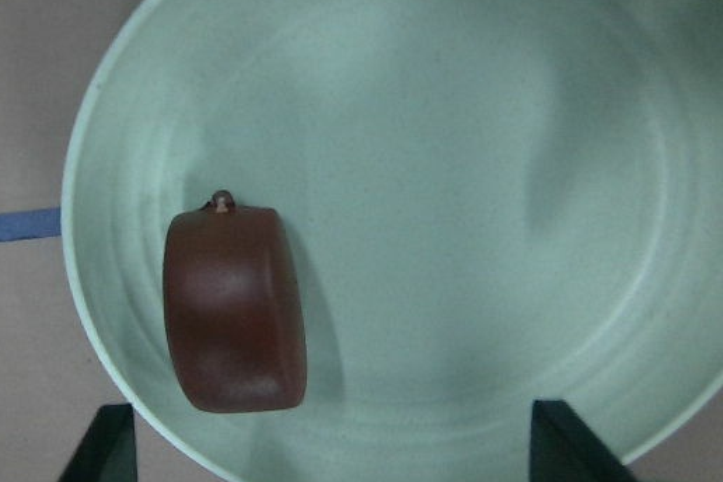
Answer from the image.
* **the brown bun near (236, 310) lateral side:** left
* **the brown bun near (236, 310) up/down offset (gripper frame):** 0.024 meters up
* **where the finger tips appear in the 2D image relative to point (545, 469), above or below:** above
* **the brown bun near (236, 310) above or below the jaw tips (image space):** above
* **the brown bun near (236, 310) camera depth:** 0.169 meters
